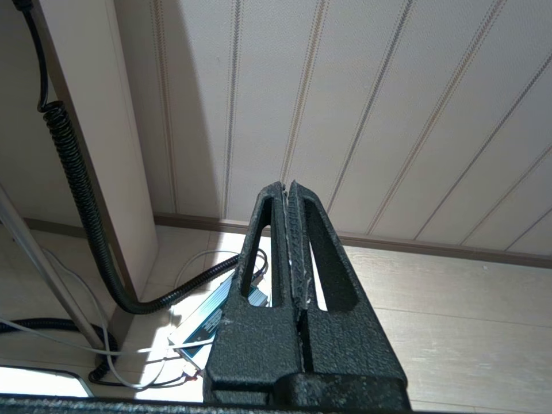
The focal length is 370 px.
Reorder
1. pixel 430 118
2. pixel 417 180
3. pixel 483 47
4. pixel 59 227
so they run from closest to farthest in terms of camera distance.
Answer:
pixel 483 47
pixel 430 118
pixel 417 180
pixel 59 227

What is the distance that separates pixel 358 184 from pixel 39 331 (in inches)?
27.70

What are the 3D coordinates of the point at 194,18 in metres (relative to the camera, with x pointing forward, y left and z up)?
(0.514, 0.116, 0.265)

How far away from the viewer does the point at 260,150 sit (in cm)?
69.5

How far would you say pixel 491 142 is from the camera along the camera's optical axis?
635mm

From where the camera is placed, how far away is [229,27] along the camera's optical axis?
0.52 m

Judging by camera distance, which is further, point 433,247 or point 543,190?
point 433,247

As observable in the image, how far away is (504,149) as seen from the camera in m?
0.64

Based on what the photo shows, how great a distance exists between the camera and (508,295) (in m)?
0.91

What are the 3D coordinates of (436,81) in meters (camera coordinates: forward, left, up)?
(0.557, -0.234, 0.184)

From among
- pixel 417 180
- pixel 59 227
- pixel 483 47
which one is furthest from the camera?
pixel 59 227

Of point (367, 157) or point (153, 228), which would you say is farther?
point (153, 228)

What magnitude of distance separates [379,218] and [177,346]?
0.49 meters

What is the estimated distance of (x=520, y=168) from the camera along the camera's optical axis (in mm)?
676

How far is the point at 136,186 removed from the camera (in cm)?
65.8

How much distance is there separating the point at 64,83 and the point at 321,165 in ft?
1.51

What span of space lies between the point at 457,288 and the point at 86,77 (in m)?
0.89

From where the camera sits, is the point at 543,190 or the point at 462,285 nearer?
the point at 543,190

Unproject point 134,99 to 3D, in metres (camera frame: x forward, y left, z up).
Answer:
(0.628, 0.247, 0.186)

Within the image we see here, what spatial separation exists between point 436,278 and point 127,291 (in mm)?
710

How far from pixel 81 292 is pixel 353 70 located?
69.7 centimetres

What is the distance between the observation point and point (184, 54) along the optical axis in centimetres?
55.8

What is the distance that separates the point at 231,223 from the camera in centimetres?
89.6
